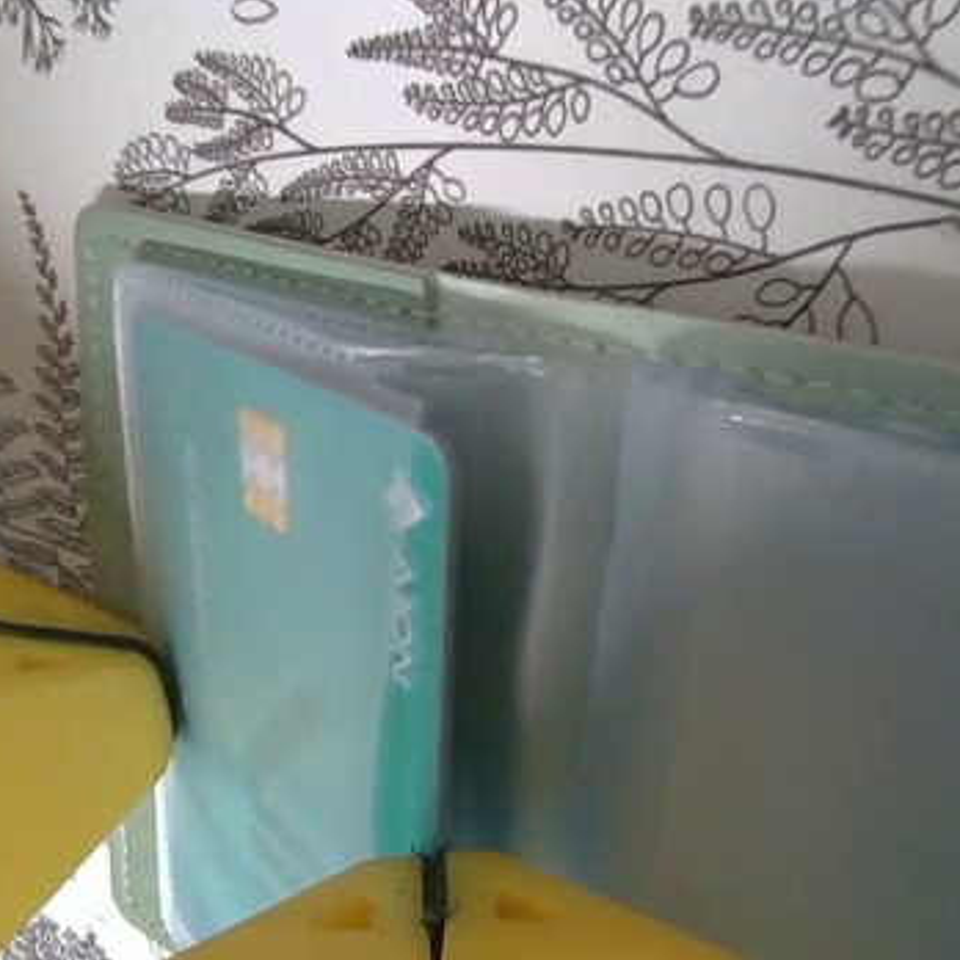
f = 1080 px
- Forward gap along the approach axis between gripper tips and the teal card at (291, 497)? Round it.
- 2 cm ahead.
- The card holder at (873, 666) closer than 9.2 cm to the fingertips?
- Yes
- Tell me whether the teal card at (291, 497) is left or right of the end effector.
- I'd say left.
